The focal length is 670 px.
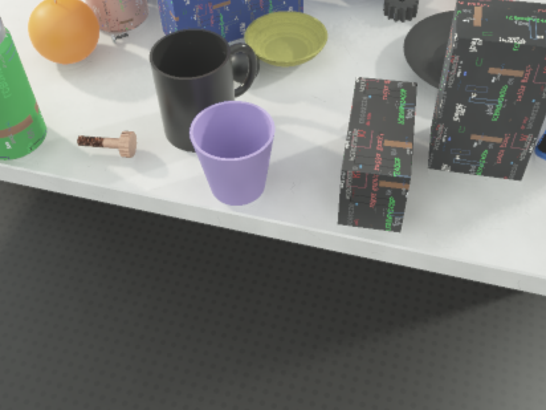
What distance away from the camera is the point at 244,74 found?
782mm

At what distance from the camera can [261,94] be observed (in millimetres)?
794

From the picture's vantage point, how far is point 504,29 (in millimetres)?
584

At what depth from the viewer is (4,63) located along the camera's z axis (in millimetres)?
651

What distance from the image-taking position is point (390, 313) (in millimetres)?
1623

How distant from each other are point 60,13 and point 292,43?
0.282 m

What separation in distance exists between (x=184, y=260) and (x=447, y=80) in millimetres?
1211

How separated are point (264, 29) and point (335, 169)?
0.242 metres

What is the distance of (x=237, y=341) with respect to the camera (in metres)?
1.589

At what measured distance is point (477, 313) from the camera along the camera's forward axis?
1.616 meters

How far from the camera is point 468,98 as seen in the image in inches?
24.76

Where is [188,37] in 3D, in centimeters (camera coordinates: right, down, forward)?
(-9.0, -17.9, 71.4)

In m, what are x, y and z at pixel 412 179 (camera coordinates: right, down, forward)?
(0.146, -0.026, 0.704)

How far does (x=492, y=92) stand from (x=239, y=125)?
0.247 metres
